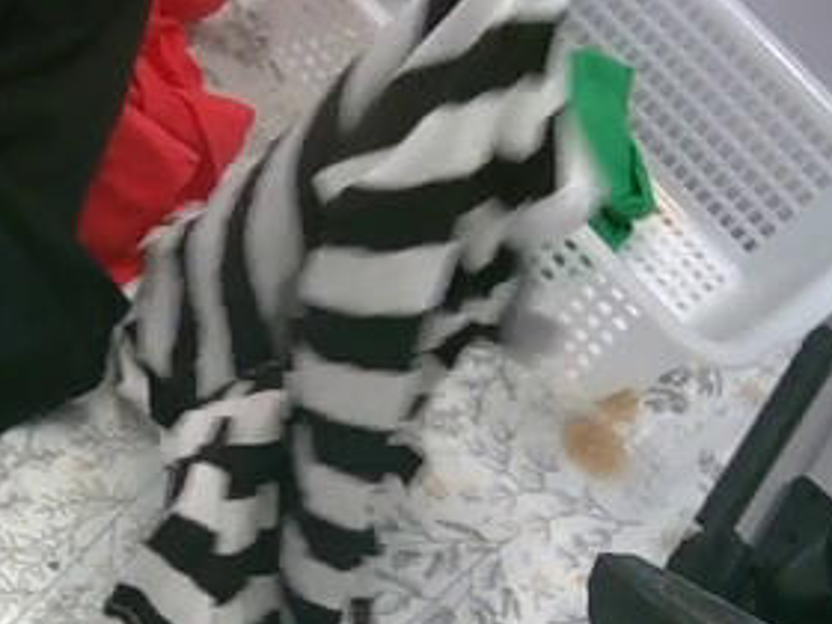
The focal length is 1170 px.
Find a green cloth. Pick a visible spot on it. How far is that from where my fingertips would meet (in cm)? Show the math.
Where the fingertips would meet: at (245, 577), depth ≈ 14.9 cm
Green cloth: at (598, 81), depth ≈ 69.2 cm
Ahead = object depth − fingertip depth = 69.2 − 14.9 = 54.3 cm
Right of the fingertips ≈ 20.6 cm
Down from the fingertips ≈ -22.9 cm
Straight-line distance = √(ahead² + right² + down²) = √(54.3² + 20.6² + (-22.9)²) = 62.4 cm
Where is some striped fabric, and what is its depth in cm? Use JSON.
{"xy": [268, 491], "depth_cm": 38.7}
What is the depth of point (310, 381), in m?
0.343
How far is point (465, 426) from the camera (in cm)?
58.3
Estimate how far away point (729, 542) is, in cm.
60.4
